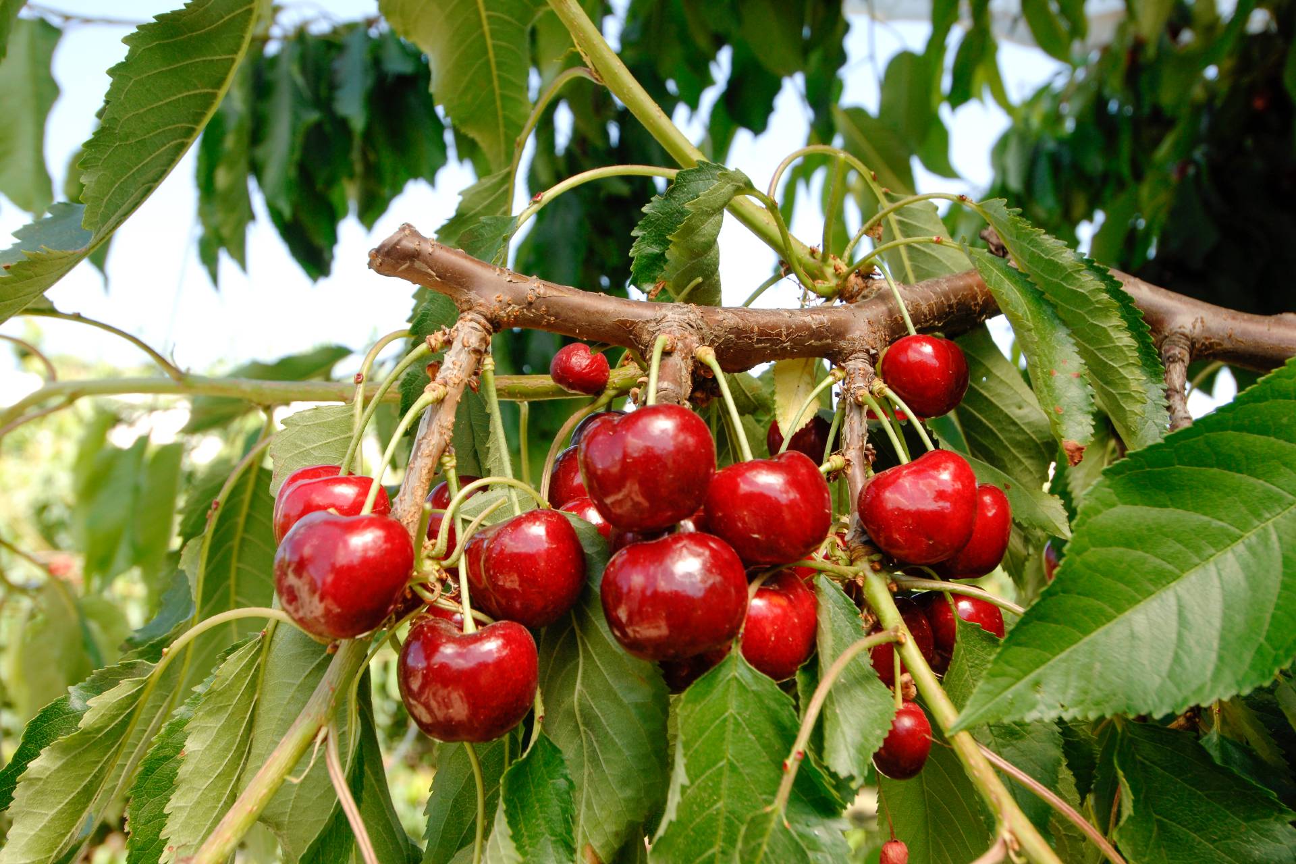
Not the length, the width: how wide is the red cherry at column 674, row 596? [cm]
2.5 cm
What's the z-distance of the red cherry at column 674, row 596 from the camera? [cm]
20.4 cm
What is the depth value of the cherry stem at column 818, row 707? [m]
0.201 m
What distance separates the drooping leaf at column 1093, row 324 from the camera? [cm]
26.6 cm
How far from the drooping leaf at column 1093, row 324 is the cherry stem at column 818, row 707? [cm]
11.7 cm
